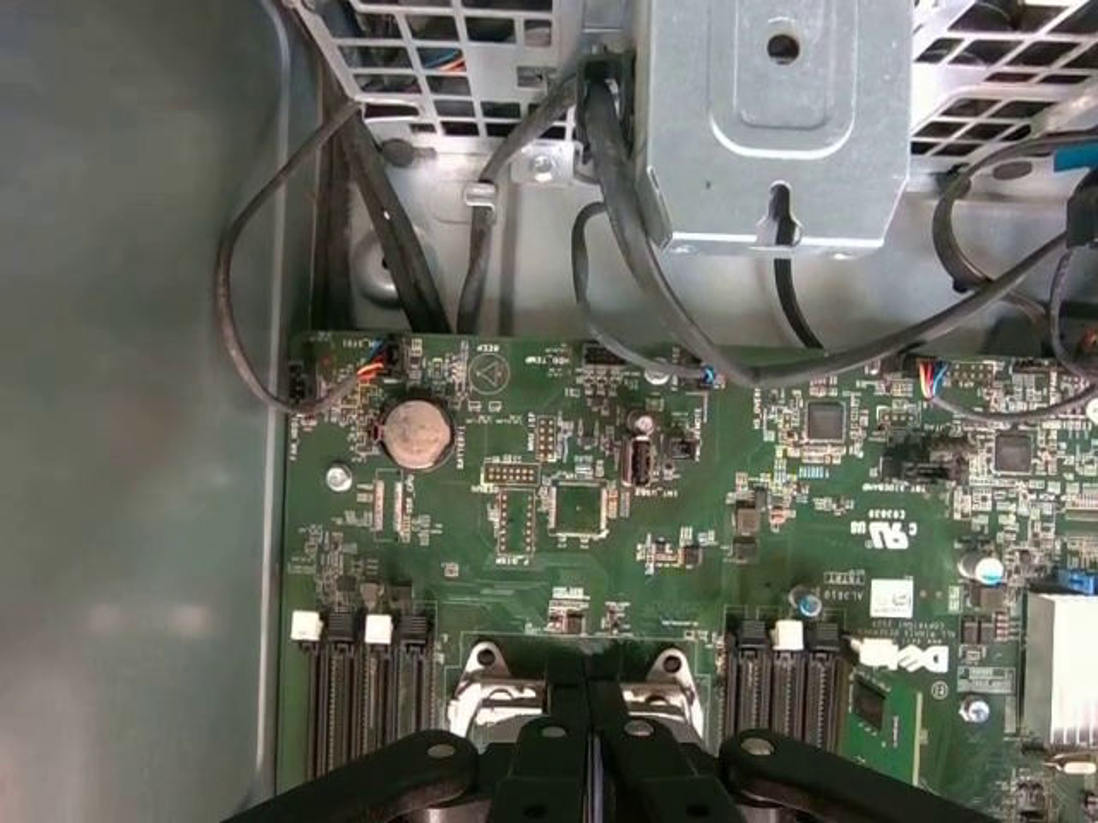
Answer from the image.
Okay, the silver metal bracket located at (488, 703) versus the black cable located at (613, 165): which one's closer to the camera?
The black cable
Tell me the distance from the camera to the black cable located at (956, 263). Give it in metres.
~0.192 meters
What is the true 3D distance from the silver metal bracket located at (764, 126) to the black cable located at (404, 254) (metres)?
~0.123 meters
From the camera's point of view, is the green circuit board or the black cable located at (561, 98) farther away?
The green circuit board
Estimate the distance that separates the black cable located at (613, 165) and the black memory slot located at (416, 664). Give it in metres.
~0.149 meters
